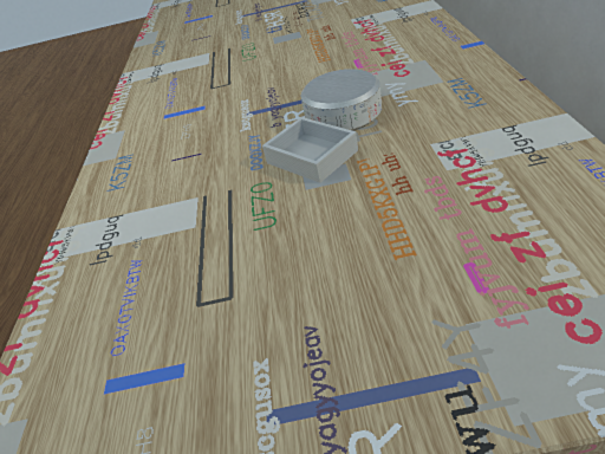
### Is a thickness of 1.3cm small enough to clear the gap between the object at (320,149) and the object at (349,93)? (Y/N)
N.

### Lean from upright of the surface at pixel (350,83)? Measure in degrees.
90 degrees.

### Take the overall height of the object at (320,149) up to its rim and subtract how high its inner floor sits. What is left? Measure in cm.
1.7cm.

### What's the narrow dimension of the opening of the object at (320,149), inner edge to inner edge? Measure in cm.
5.2cm.

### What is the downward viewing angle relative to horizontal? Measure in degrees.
41 degrees.

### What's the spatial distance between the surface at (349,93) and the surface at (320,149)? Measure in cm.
6.6cm.

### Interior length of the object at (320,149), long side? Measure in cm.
6.4cm.

